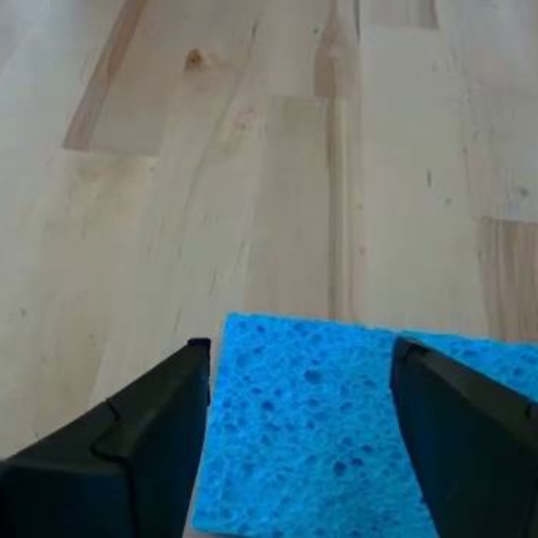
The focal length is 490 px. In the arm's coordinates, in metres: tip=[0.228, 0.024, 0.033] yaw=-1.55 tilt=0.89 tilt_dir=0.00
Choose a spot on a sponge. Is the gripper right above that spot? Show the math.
Sponge: pixel (331, 435)
Where the gripper would land: (293, 403)
Error right in the image ≈ 0.010 m
Error up in the image ≈ -0.009 m
Image right, in the arm's axes = (cos(yaw), sin(yaw)) = (cos(-1.55), sin(-1.55)) = (0.021, -1.000)
Image up, in the arm's axes = (-sin(yaw), cos(yaw)) = (1.000, 0.021)
Move = error right × image right + error up × image up = 0.010 × (0.021, -1.000) + (-0.009) × (1.000, 0.021) = (-0.009, -0.010) m
Target = tip + move = (0.228, 0.024) + (-0.009, -0.010) = (0.219, 0.014) m
Length of the move = √((-0.009)² + (-0.010)²) = 0.013 m
Lined up (within 0.02 m)? 0.013 < 0.02, so yes
